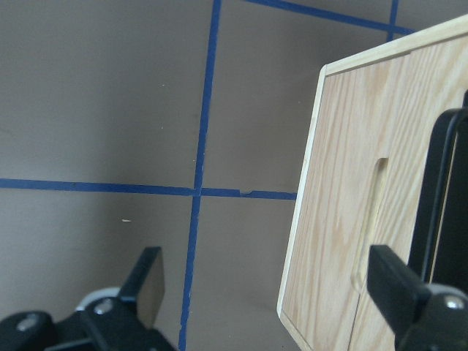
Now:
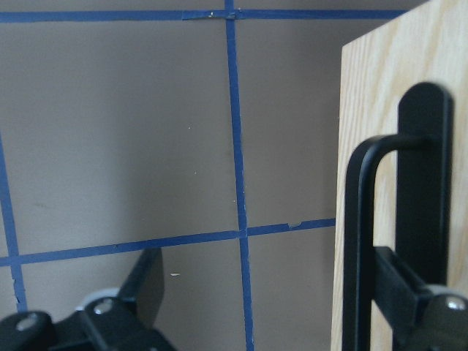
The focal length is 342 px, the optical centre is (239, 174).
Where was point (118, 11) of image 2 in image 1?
out of view
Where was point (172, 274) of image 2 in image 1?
[123, 220]
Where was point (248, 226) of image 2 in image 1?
[202, 186]
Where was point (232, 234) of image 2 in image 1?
[186, 191]
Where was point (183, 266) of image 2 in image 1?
[136, 214]
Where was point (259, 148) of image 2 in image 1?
[225, 116]
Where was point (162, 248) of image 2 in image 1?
[119, 193]
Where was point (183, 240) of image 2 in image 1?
[139, 189]
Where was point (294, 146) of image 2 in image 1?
[256, 121]
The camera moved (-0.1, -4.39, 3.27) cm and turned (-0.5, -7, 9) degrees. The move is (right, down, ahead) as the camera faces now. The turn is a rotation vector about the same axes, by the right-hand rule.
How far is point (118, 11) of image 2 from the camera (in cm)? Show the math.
In image 1: out of view, so can't triangulate
Depth by eye ≈ 33.4 cm
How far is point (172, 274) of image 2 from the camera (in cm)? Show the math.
In image 1: (123, 220)
Lens distortion: small
With the camera's turn undone = (123, 220) rotated by (0.5, 7, -9) degrees = (176, 229)
Disparity in y = 229 − 274 = -45 px
Pixels from centre = 229 − 174 = 55 px
Depth = (focal length × move down − pixels from centre × move ahead) / disparity = (342 × (-4.39) − 55 × 3.27) / (-45) = (-1501.38 − 179.85) / (-45) = -1681.23 / (-45) = 37.4 cm
